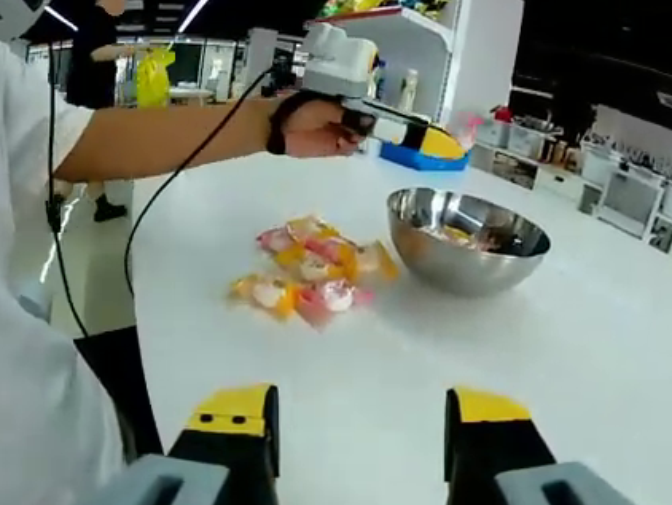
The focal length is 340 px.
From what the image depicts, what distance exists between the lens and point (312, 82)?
1.018 ft

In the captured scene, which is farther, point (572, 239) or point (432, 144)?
point (572, 239)

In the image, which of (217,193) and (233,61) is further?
(233,61)

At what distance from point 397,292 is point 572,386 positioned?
0.22m

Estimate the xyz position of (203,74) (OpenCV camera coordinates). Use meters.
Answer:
(-2.820, -3.559, 5.796)

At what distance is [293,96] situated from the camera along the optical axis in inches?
13.05

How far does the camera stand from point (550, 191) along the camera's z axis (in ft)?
6.80

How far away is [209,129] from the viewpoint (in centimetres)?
35.3

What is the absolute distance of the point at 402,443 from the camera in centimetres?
20.1

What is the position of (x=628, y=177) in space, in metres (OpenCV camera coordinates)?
(1.907, -0.458, 1.544)

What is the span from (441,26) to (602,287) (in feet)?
3.48

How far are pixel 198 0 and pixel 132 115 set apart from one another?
240.68 inches

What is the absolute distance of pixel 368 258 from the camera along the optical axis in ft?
1.27

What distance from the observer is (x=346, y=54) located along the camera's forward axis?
295 mm

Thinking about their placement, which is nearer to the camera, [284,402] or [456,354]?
[284,402]

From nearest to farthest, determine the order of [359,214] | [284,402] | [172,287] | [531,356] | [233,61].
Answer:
[284,402], [531,356], [172,287], [359,214], [233,61]

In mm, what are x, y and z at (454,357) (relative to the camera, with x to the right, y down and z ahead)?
(106, 98, 284)

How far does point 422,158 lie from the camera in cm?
98.7

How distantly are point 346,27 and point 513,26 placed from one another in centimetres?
275.7

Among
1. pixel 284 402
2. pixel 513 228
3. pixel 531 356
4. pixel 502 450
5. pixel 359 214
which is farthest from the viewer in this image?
pixel 359 214

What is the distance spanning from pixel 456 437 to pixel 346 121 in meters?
0.30

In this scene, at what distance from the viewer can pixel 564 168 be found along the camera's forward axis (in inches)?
82.55

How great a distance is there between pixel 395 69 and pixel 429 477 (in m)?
1.43
